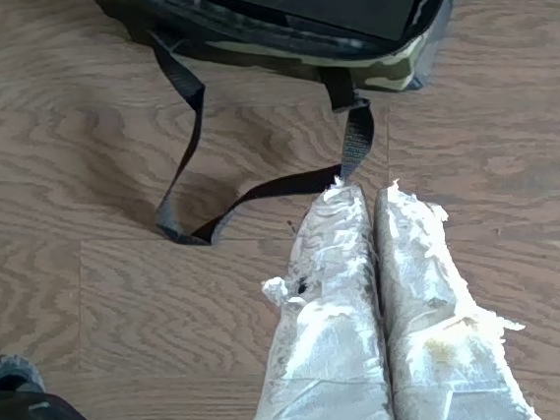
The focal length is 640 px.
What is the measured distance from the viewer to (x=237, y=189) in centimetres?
60.7

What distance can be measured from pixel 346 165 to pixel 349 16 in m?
0.14

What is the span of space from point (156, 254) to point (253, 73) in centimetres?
19.6

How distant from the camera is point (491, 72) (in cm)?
59.2

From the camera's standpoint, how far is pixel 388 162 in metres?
0.59

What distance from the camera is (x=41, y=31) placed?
2.123 feet

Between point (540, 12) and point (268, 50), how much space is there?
0.29m

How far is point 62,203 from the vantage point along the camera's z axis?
0.63 m

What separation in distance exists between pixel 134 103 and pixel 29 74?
112mm

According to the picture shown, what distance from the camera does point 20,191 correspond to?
635mm

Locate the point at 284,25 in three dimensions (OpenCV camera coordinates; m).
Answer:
(0.004, -0.139, 0.486)

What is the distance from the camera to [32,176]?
2.082 ft

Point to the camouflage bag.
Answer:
[410, 67]

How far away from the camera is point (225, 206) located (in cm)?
60.8

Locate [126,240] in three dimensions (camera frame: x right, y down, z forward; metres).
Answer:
(-0.147, 0.030, 0.616)
